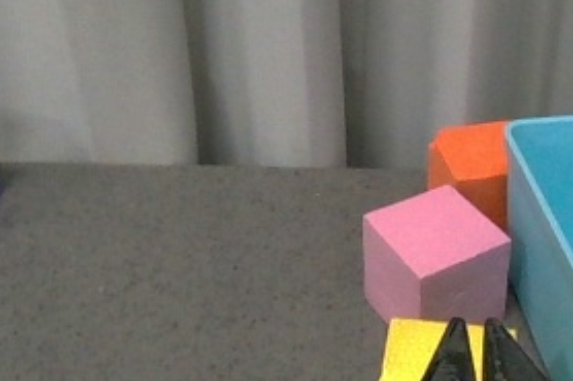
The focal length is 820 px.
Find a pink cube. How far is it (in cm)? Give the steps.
Pixel: (433, 254)
Edge pixels: (365, 254), (510, 254)
Size in pixels = 510 − 365 = 145 px
Physical size ≈ 7.9 cm
Depth = focal length × physical size ÷ size in pixels = 820 × 7.9 ÷ 145 = 44.7 cm
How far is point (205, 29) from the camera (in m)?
0.587
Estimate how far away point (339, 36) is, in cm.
57.4
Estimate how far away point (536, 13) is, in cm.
61.5
